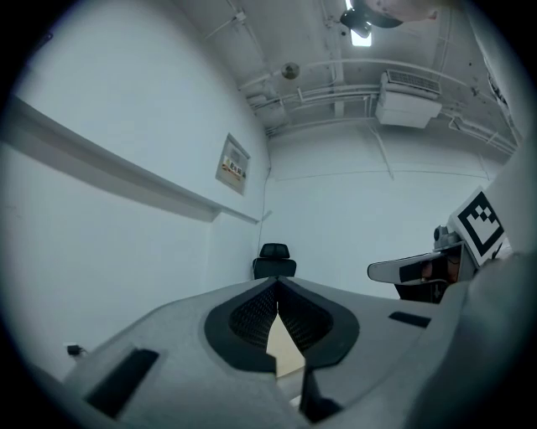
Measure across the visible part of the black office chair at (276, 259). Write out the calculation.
Actual size ≈ 46.1 cm
Edge pixels: (253, 261), (291, 259)
Apparent size = √((291 − 253)² + (261 − 259)²) = 38 px
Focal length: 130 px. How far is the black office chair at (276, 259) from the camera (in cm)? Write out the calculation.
Depth = focal length × actual size ÷ apparent size = 130 × 46.1 ÷ 38 = 157.7 cm
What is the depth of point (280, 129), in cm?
202.4
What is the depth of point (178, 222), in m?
0.835
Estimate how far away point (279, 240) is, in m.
1.608
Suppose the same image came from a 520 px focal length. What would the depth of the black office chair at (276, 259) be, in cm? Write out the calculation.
Depth = focal length × actual size ÷ apparent size = 520 × 46.1 ÷ 38 = 630.8 cm
